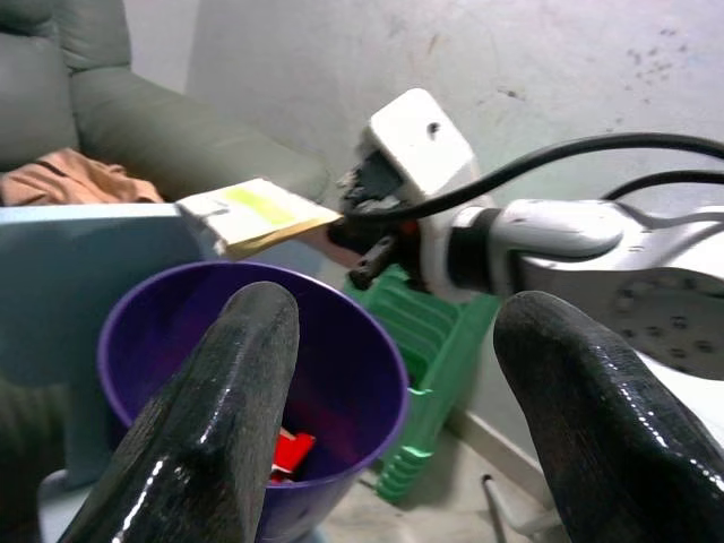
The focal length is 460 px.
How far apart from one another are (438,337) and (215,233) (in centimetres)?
64.2

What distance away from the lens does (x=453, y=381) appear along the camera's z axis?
91.2cm

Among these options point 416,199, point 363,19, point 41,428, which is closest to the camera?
point 416,199

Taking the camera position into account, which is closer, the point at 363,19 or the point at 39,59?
the point at 39,59

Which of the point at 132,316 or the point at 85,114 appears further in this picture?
the point at 85,114

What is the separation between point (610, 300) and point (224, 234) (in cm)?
22.8

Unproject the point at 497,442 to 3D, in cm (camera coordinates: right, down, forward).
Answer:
(31.8, 43.1, 113.5)

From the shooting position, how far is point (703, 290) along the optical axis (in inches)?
6.84

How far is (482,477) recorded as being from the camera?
110.3cm

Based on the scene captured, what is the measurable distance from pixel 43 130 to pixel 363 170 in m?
0.868

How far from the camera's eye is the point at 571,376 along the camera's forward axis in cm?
7.2

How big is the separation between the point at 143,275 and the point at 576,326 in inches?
18.33

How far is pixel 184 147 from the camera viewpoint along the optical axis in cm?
85.1

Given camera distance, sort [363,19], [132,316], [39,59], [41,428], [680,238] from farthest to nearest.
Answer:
[363,19]
[39,59]
[41,428]
[132,316]
[680,238]

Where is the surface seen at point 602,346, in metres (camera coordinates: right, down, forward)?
(0.036, 0.012, 0.071)

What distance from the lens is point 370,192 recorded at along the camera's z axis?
0.872ft

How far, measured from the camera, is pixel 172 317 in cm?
47.9

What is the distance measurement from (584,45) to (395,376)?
780 millimetres

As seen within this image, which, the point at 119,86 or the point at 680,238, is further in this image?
the point at 119,86

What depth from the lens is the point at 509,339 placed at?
0.326ft

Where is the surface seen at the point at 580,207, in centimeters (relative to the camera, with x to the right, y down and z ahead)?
(10.2, -3.0, 21.9)

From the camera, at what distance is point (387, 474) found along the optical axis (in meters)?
0.942

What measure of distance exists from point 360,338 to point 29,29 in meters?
0.870
